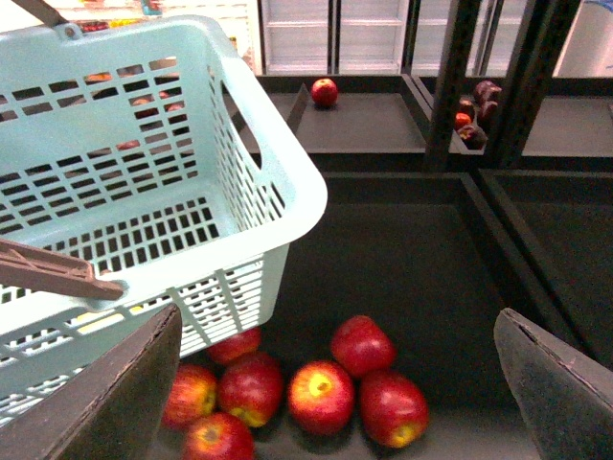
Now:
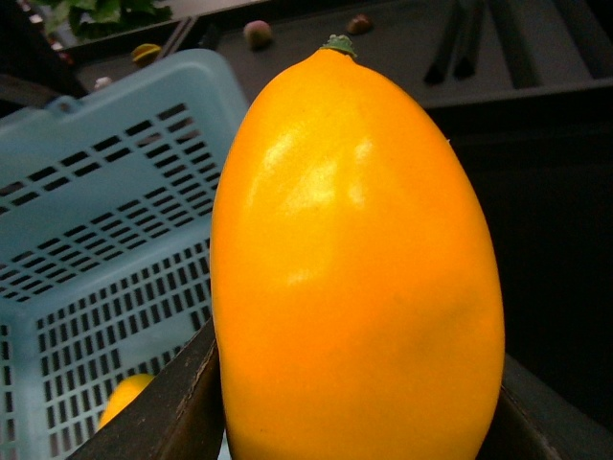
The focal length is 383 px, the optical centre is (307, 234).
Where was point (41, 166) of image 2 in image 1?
[29, 84]
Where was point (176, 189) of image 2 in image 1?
[148, 146]
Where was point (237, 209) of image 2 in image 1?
moved
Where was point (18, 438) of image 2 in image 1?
out of view
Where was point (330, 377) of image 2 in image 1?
out of view
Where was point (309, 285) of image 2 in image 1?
out of view
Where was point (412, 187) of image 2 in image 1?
out of view
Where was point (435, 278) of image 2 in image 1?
out of view
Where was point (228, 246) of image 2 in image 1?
moved
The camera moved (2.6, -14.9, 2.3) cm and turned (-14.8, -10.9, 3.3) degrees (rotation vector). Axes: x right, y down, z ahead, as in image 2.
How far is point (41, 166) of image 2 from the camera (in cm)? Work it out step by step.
In image 1: (29, 84)
Lens distortion: small
Without the rotation = (29, 84) rotated by (14.8, 10.9, -3.3) degrees = (89, -3)
Disparity in y = -3 − 166 = -169 px
Pixels from centre = -3 − 234 = -237 px
Depth = (focal length × move down − pixels from centre × move ahead) / disparity = (383 × (-14.9) − (-237) × 2.3) / (-169) = (-5706.7 − (-545.1)) / (-169) = -5161.6 / (-169) = 30.5 cm
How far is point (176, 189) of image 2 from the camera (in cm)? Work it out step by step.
In image 1: (148, 146)
Lens distortion: small
Without the rotation = (148, 146) rotated by (14.8, 10.9, -3.3) degrees = (210, 50)
Disparity in y = 50 − 189 = -139 px
Pixels from centre = 50 − 234 = -184 px
Depth = (focal length × move down − pixels from centre × move ahead) / disparity = (383 × (-14.9) − (-184) × 2.3) / (-139) = (-5706.7 − (-423.2)) / (-139) = -5283.5 / (-139) = 38.0 cm
